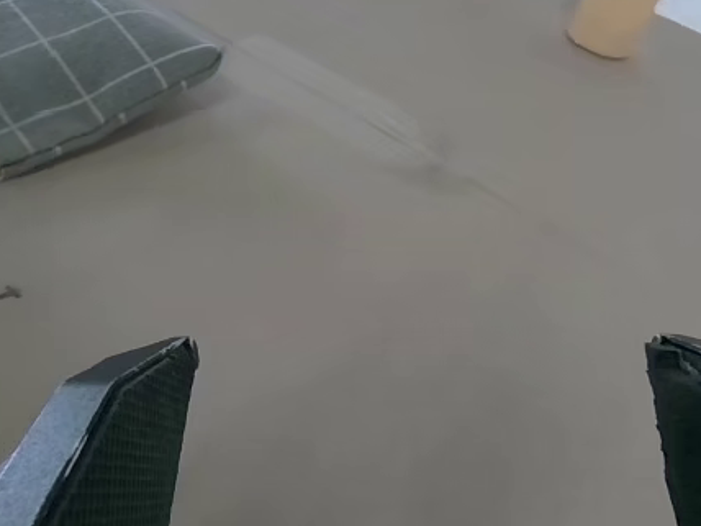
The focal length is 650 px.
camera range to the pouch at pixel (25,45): 30 centimeters
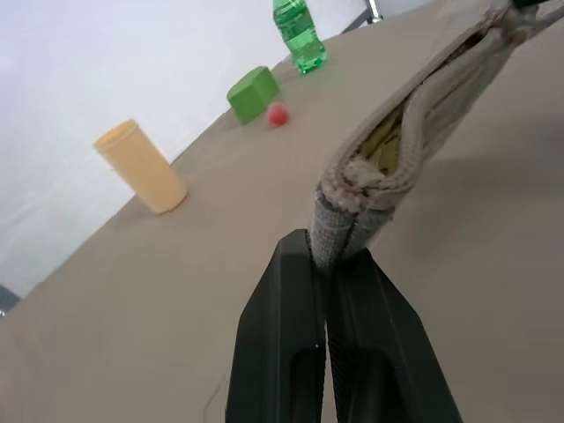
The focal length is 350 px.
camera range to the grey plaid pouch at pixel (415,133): 7 centimeters
